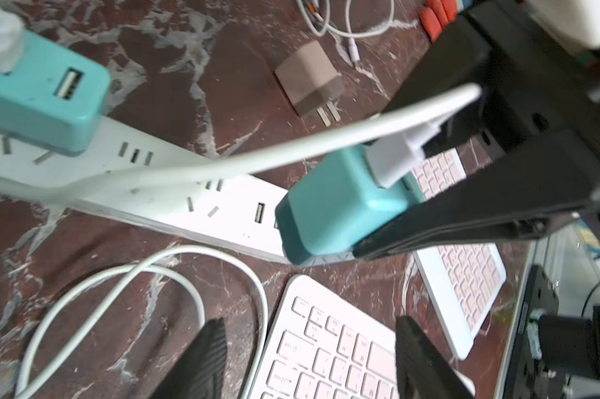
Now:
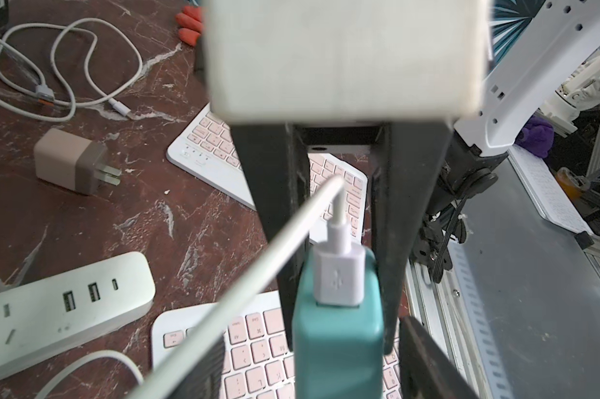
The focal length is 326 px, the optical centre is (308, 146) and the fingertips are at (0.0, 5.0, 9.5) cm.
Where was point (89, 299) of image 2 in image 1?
[271, 222]
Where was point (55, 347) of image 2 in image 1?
[225, 243]
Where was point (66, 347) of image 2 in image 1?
[230, 247]
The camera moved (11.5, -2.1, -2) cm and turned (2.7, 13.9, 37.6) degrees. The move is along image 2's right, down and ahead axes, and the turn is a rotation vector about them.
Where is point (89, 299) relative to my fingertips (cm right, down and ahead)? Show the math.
Same point in image 1: (271, 222)
Lens distortion: small
Corrected for the turn = (271, 222) rotated by (-2.7, -13.9, -37.6) degrees = (256, 274)
Shift in x = 256 - 89 = 167 px
Pixels from centre = 256 - 308 = -52 px
Depth = (focal length * move right - pixels from centre * move ahead) / shift = (326 * 11.5 - (-52) * (-2)) / 167 = (3749 - 104) / 167 = 3645 / 167 = 21.8 cm
Right of the camera ≈ -14.6 cm
Down from the camera ≈ 9.7 cm
Offset = (right, down, depth) - fingertips = (-14.6, 9.7, 21.8) - (0.0, 5.0, 9.5) = (-14.6, 4.7, 12.3) cm
Would closing now pinch that exact spot? no
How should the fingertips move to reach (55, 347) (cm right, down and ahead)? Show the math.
Same point in image 1: (225, 243)
Lens distortion: small
Corrected for the turn = (225, 243) rotated by (-2.7, -13.9, -37.6) degrees = (229, 326)
Shift in x = 229 - 55 = 174 px
Pixels from centre = 229 - 308 = -79 px
Depth = (focal length * move right - pixels from centre * move ahead) / shift = (326 * 11.5 - (-79) * (-2)) / 174 = (3749 - 158) / 174 = 3591 / 174 = 20.6 cm
Right of the camera ≈ -16.1 cm
Down from the camera ≈ 12.0 cm
Offset = (right, down, depth) - fingertips = (-16.1, 12.0, 20.6) - (0.0, 5.0, 9.5) = (-16.1, 7.0, 11.1) cm
Would closing now pinch that exact spot? no
